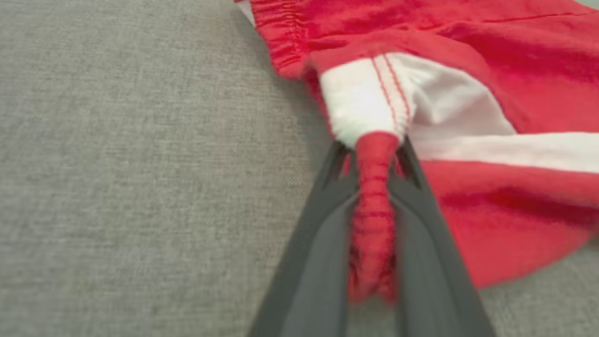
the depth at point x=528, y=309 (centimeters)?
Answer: Estimated at 12 cm.
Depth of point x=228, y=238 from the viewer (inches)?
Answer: About 5 in.
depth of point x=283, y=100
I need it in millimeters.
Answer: About 164 mm from the camera.
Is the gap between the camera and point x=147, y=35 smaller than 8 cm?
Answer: no
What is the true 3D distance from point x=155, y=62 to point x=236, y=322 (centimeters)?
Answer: Just about 11 cm.
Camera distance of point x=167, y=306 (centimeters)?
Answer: Its depth is about 11 cm.
